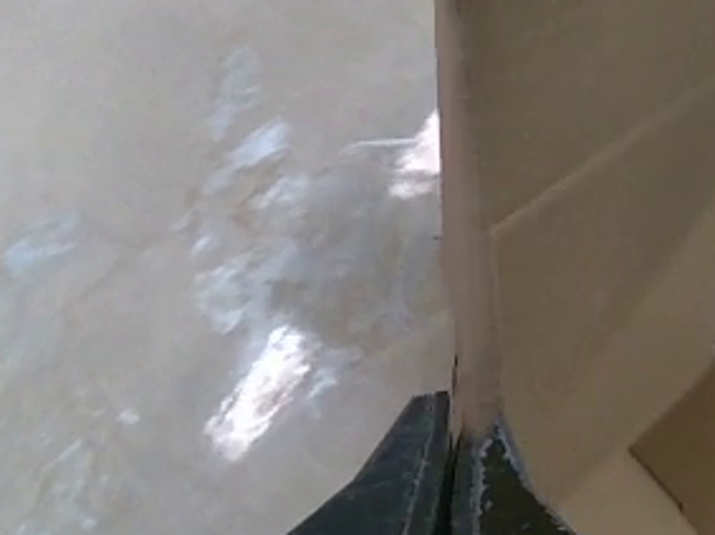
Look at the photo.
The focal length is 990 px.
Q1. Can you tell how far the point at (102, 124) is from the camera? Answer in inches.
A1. Around 12.4 in

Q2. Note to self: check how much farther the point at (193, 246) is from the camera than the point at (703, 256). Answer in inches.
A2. Around 4.9 in

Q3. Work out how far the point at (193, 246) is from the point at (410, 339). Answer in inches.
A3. Around 2.8 in

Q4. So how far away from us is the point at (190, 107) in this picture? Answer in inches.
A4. Around 12.5 in

